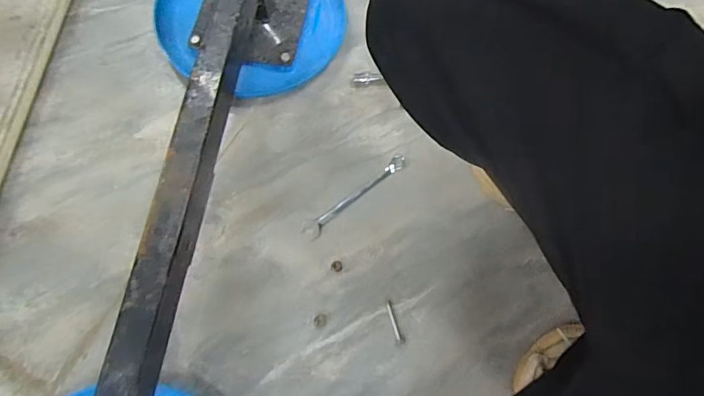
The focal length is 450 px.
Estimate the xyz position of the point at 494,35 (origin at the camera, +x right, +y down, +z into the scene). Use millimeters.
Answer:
(104, -119, 326)

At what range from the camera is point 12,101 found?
646 mm

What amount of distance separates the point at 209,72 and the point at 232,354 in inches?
14.07

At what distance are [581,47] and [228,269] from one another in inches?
19.34

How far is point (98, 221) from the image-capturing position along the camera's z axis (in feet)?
2.061

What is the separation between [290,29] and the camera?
703mm

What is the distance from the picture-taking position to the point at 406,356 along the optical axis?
0.589 meters

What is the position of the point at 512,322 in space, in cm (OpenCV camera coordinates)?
(22.2, 17.2, 61.6)

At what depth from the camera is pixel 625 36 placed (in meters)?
0.307

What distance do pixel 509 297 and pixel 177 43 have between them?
2.054ft

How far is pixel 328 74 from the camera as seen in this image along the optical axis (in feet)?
2.319

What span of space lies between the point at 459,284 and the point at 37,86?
2.244 feet

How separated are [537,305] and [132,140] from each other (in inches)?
24.73

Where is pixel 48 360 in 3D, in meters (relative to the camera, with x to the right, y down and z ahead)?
(-0.389, 0.209, 0.572)

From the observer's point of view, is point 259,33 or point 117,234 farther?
point 259,33

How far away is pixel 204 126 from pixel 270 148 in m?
0.144

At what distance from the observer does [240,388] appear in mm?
569

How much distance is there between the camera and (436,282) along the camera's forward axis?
2.054 ft

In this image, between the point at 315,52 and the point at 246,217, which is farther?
the point at 315,52

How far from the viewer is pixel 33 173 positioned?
0.640 m

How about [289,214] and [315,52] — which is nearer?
[289,214]
